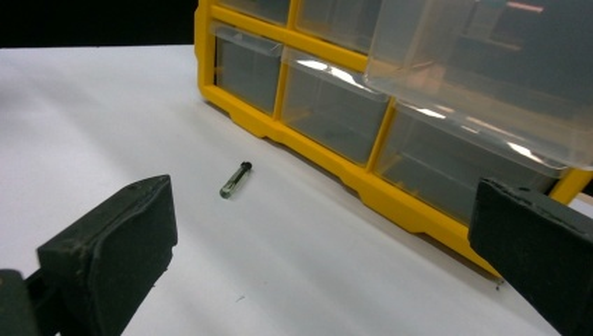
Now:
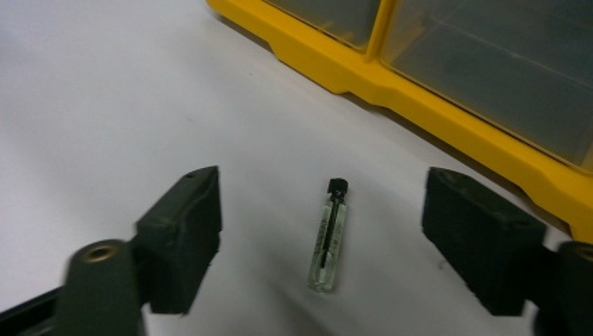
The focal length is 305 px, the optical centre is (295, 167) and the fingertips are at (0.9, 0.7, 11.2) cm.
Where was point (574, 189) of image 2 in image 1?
[356, 172]
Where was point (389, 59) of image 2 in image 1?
[286, 121]
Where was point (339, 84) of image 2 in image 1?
[260, 131]
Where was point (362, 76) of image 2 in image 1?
[270, 126]
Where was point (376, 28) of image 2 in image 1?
[276, 103]
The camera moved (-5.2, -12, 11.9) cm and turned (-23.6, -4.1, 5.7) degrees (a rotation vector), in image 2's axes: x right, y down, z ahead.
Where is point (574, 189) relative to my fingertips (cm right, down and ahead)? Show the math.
Match in image 1: (356, 172)
Lens distortion: small
Corrected for the turn = (356, 172) rotated by (23.6, 4.1, -5.7) degrees = (379, 30)
Shift in x = 379 − 574 = -195 px
Pixels from centre = 379 − 295 = 84 px
Depth = (focal length × move right − pixels from centre × move ahead) / shift = (305 × (-5.2) − 84 × 11.9) / (-195) = (-1586 − 999.6) / (-195) = -2585.6 / (-195) = 13.3 cm
Right of the camera = (x − centre x) × depth / focal length = (574 − 295) × 13.3 / 305 = 12.2 cm
Down from the camera = (y − centre y) × depth / focal length = (189 − 167) × 13.3 / 305 = 1.0 cm
From the fingertips = (right, down, depth) − fingertips = (12.2, 1.0, 13.3) − (0.9, 0.7, 11.2) = (11.3, 0.3, 2.1) cm
Between the fingers? no
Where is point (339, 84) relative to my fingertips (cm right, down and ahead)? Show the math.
Match in image 1: (260, 131)
Lens distortion: small
Corrected for the turn = (260, 131) rotated by (23.6, 4.1, -5.7) degrees = (268, -7)
Shift in y = -7 − 84 = -91 px
Pixels from centre = -7 − 167 = -174 px
Depth = (focal length × move down − pixels from centre × move ahead) / shift = (305 × (-12) − (-174) × 11.9) / (-91) = (-3660 − (-2070.6)) / (-91) = -1589.4 / (-91) = 17.5 cm
Right of the camera = (x − centre x) × depth / focal length = (339 − 295) × 17.5 / 305 = 2.5 cm
Down from the camera = (y − centre y) × depth / focal length = (84 − 167) × 17.5 / 305 = -4.8 cm
From the fingertips = (right, down, depth) − fingertips = (2.5, -4.8, 17.5) − (0.9, 0.7, 11.2) = (1.6, -5.5, 6.3) cm
Between the fingers? no
